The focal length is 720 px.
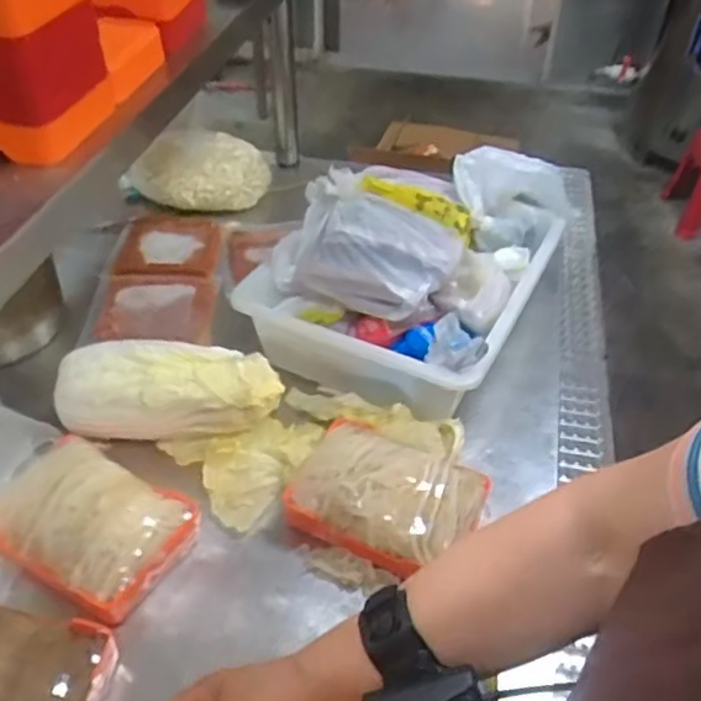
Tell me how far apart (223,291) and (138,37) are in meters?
0.351

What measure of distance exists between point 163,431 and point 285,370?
0.166m

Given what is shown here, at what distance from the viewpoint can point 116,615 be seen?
0.592m

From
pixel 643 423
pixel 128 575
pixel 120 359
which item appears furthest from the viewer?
pixel 643 423

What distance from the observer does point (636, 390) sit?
6.165 ft

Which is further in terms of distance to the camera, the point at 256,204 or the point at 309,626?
the point at 256,204

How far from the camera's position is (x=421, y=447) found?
2.287 ft

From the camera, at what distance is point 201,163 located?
3.525 feet

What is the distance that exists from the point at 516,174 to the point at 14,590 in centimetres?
68.2

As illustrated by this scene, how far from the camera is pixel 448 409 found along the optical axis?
71.2cm

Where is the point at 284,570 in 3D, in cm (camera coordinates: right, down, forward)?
(-5.9, 19.7, 64.2)

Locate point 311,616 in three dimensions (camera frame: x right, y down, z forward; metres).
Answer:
(-0.033, 0.225, 0.608)

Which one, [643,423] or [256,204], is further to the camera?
[643,423]

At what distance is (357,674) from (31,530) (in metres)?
0.337

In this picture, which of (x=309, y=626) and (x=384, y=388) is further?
(x=384, y=388)

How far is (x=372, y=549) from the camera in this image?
2.066 feet

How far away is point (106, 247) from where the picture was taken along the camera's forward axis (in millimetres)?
1017

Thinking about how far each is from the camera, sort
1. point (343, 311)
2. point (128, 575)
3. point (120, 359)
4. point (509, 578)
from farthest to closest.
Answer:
1. point (343, 311)
2. point (120, 359)
3. point (128, 575)
4. point (509, 578)

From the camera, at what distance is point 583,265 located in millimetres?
2515

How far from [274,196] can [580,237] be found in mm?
1693

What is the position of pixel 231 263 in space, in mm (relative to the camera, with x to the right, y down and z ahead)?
(-169, -124, 1020)

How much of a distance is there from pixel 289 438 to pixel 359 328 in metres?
0.149

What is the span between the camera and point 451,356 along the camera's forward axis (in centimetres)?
68.1
